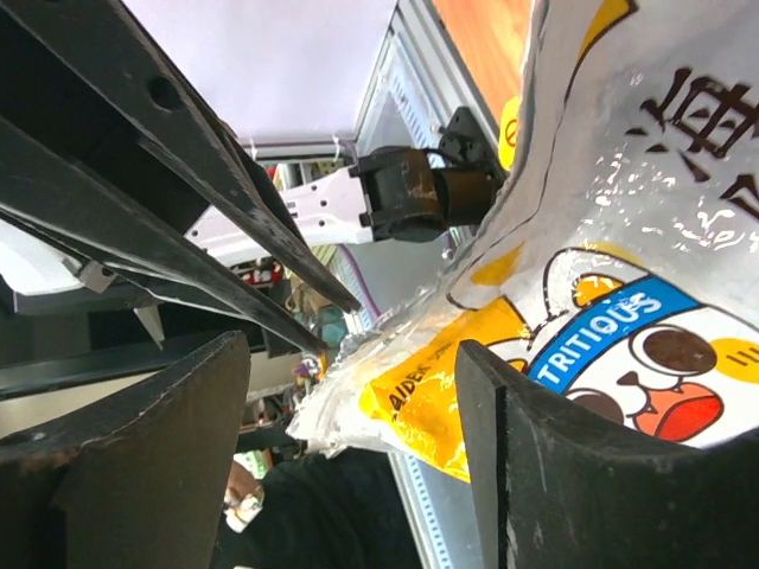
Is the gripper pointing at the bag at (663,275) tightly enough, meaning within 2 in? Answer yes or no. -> no
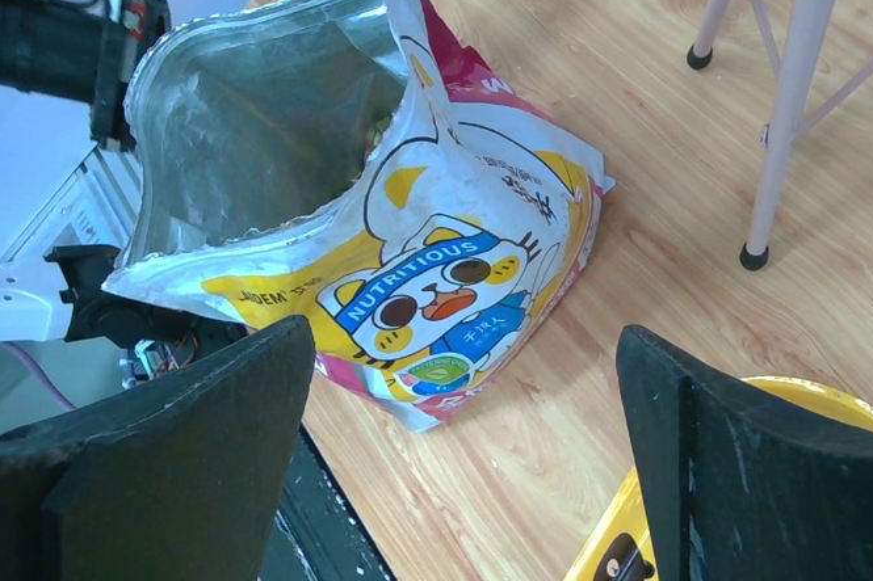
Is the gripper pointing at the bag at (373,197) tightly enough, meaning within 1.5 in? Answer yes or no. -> no
